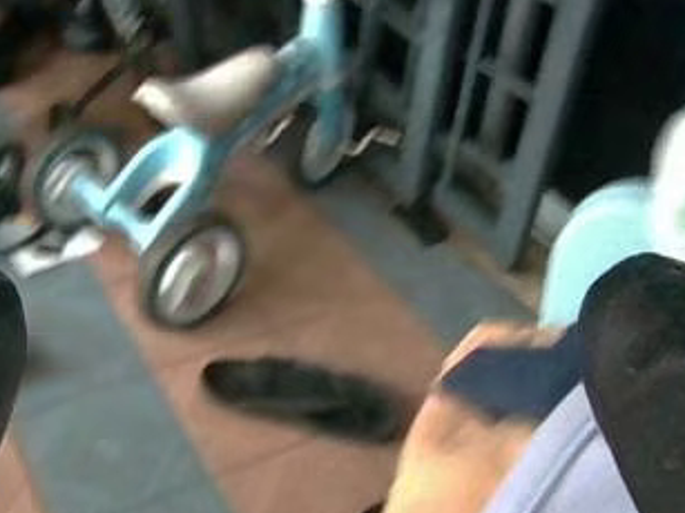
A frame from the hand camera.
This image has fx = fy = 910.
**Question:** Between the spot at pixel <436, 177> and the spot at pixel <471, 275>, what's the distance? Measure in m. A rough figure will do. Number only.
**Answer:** 0.15

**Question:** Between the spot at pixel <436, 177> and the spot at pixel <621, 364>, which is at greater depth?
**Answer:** spot at pixel <436, 177>

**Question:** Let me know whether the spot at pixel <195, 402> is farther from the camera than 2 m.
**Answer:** Nope

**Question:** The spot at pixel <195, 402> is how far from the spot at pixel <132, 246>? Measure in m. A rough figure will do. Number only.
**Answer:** 0.24

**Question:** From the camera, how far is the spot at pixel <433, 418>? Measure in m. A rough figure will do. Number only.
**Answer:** 0.31

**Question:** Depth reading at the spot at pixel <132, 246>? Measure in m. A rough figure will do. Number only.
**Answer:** 1.15

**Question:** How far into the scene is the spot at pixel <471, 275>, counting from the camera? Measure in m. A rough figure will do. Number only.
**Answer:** 1.25

